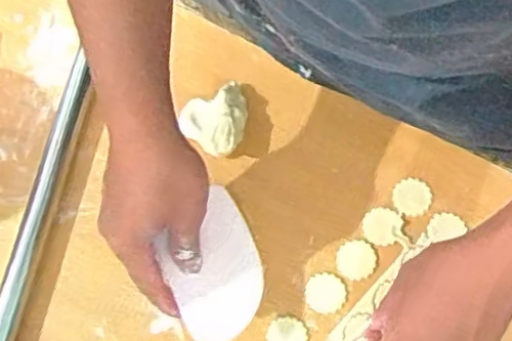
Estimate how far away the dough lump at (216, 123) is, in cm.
57.2
